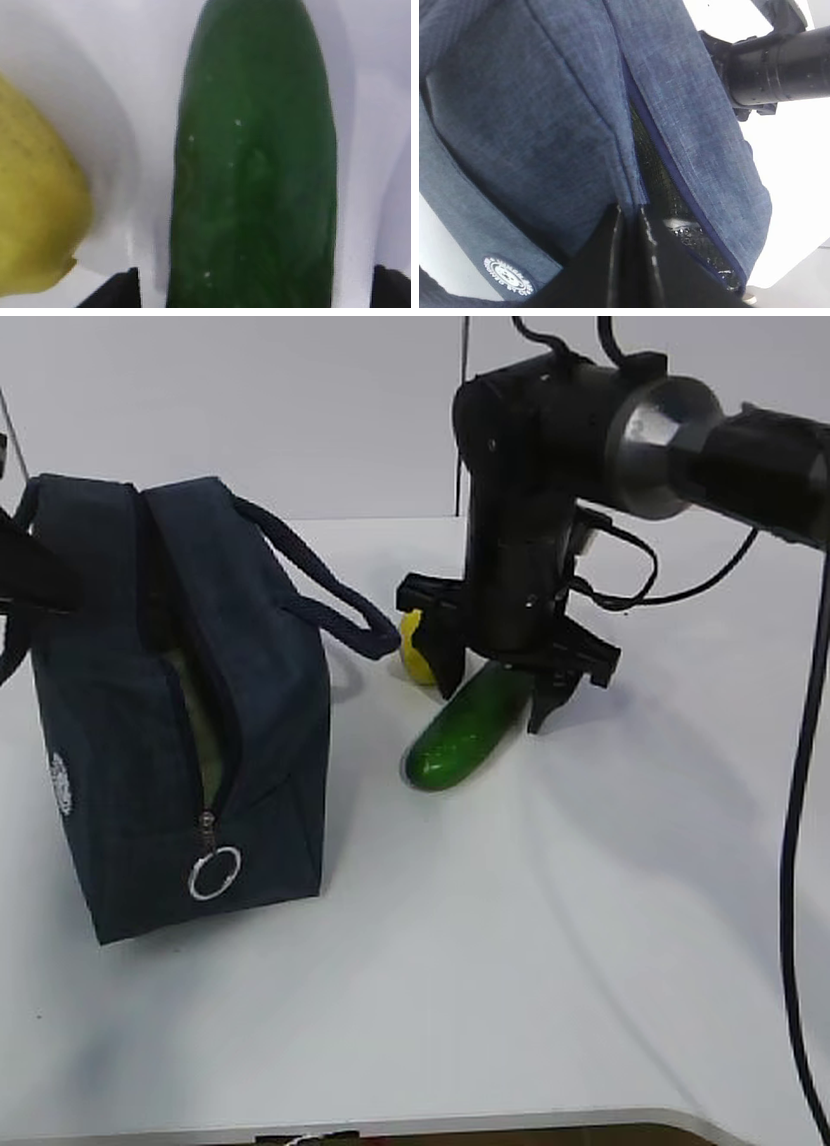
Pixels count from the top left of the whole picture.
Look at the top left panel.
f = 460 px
**Relative to the gripper, where exactly is the cucumber at column 250, row 233: left/right, above/below, ahead/behind? I need it in cm. Use a full sentence.**
Measured from the fingertips in the gripper frame, the cucumber at column 250, row 233 lies 0.1 cm to the left, 2.7 cm up and 1.2 cm back.

